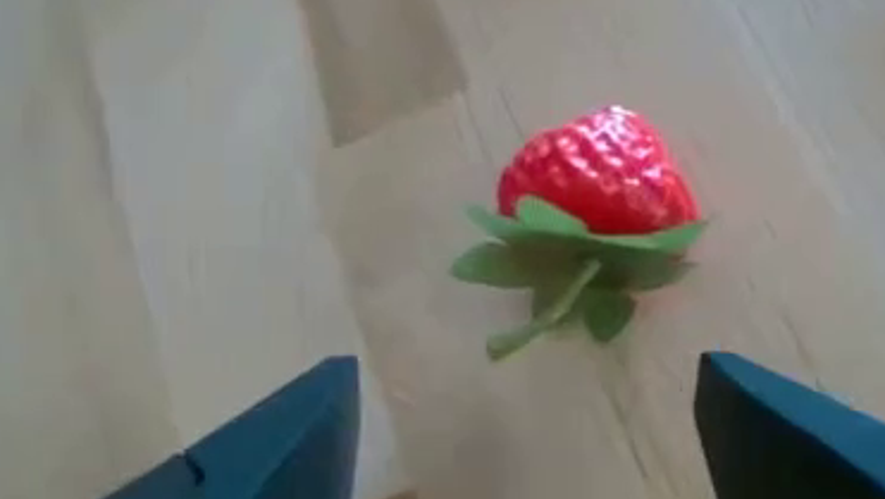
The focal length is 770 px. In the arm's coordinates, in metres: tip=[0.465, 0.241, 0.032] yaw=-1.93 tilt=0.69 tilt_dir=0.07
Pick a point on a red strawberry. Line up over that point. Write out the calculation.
Red strawberry: at (597, 196)
Going straight down, the gripper lands at: (581, 393)
Gap right in the picture ≈ 0.008 m
Gap up in the picture ≈ 0.028 m
Picture right, in the arm's axes = (cos(yaw), sin(yaw)) = (cos(-1.93), sin(-1.93)) = (-0.352, -0.936)
Picture up, in the arm's axes = (-sin(yaw), cos(yaw)) = (0.936, -0.352)
Move = gap right × picture right + gap up × picture up = 0.008 × (-0.352, -0.936) + 0.028 × (0.936, -0.352) = (0.023, -0.017) m
Goal = tip + move = (0.465, 0.241) + (0.023, -0.017) = (0.488, 0.224) m
Distance to move = √(0.023² + (-0.017)²) = 0.029 m
Lined up already (within 0.02 m)? 0.029 ≥ 0.02, so no
